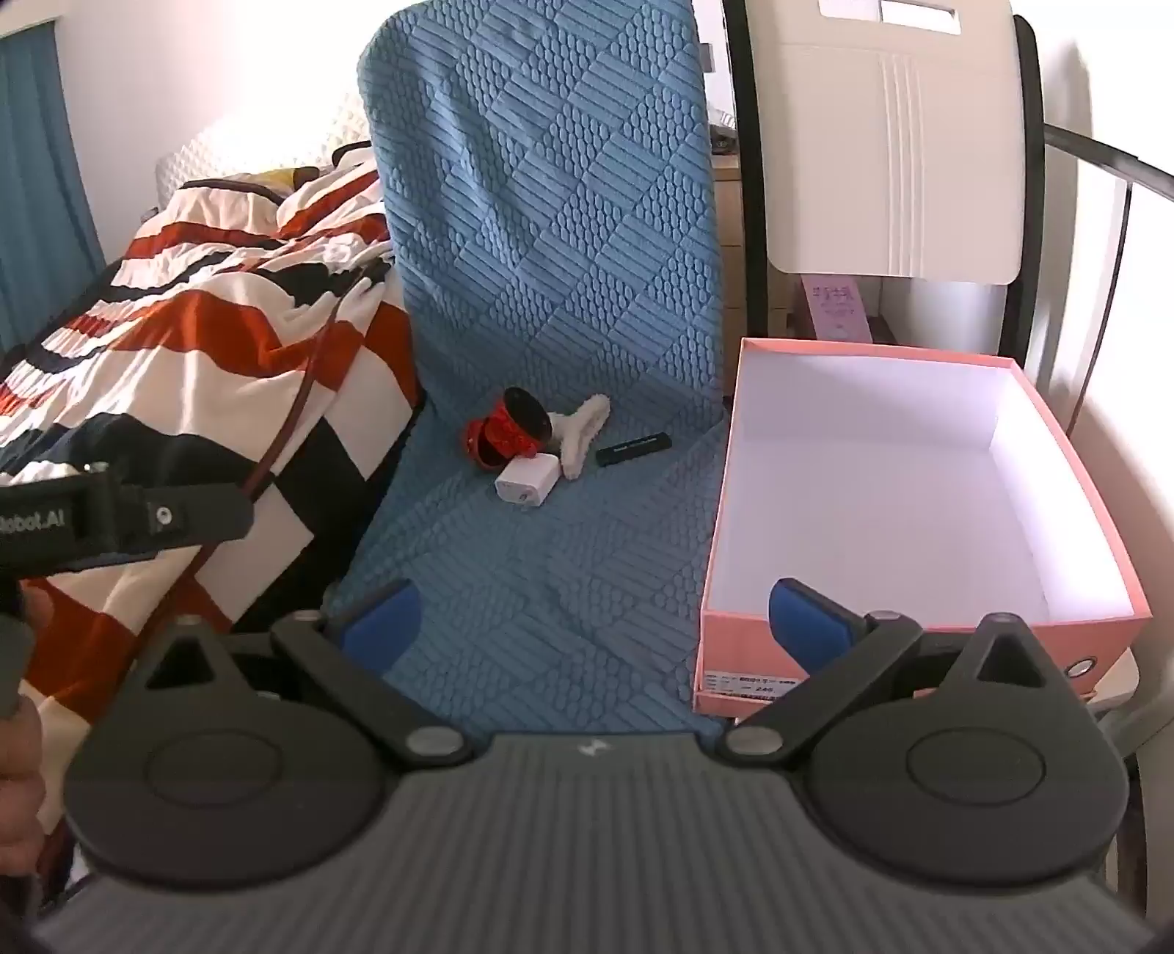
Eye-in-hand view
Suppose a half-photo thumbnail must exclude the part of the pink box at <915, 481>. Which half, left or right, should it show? Left.
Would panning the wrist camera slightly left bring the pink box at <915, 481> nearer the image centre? No.
